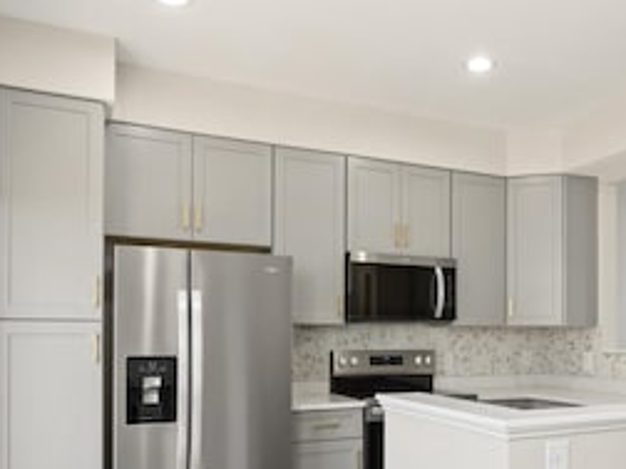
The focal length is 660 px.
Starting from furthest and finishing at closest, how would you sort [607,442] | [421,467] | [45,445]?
[45,445], [421,467], [607,442]

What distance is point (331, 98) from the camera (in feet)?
13.6

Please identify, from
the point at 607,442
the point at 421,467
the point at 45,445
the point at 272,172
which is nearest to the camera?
the point at 607,442

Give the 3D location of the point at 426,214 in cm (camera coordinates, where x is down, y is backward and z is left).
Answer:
(-11, -425, -75)

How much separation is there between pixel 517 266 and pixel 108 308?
260cm

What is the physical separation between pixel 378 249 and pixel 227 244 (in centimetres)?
92

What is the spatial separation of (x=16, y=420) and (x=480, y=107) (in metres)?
3.08

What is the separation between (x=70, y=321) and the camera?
3.22 metres

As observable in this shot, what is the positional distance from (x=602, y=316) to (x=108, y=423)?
316 cm

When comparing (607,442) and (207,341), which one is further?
(207,341)

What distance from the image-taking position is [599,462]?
1688 millimetres

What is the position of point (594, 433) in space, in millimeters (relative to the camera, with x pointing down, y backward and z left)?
(558, -1691, -799)

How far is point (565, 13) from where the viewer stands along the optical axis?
118 inches

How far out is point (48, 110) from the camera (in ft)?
11.1

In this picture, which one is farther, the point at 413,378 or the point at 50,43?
the point at 413,378

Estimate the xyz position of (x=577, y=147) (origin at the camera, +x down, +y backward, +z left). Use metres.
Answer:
(-0.56, -4.27, -1.76)

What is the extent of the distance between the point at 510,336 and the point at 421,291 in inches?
39.1

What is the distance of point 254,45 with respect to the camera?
3.50 meters

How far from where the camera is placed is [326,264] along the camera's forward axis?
13.0 ft

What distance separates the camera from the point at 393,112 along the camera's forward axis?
4322mm

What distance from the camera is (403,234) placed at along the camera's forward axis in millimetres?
4172

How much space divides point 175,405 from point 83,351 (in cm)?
49
